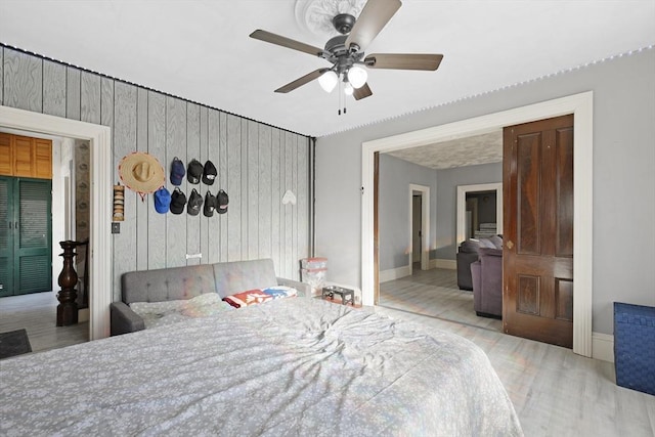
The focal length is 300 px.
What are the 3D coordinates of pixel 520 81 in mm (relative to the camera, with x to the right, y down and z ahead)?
(1945, -1383, 3016)

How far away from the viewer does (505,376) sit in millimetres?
2449

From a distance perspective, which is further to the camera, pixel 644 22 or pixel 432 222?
pixel 432 222

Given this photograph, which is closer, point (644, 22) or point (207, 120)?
point (644, 22)

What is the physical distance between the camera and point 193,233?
3.54m

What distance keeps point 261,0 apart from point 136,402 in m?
2.22

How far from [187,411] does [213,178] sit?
2990 millimetres

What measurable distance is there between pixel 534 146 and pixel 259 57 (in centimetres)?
286

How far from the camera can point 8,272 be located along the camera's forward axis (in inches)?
195

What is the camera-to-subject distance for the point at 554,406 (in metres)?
2.05

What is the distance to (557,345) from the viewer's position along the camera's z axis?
2.99m

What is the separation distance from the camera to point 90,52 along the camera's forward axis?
2486 millimetres

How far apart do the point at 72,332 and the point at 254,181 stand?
2.74 meters

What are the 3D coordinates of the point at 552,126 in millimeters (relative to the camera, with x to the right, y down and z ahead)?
(2246, -921, 2990)

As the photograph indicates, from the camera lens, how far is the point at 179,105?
11.2 ft

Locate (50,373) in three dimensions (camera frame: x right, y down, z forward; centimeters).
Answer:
(-122, 68, 131)

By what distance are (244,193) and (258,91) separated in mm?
1378

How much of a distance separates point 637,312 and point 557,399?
0.93 meters

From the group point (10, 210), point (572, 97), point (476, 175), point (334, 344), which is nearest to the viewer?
point (334, 344)

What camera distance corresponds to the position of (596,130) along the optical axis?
2.70 metres

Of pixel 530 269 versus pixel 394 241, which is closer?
pixel 530 269

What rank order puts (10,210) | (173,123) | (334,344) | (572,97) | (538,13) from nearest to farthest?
(334,344), (538,13), (572,97), (173,123), (10,210)

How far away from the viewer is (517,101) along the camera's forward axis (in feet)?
10.2
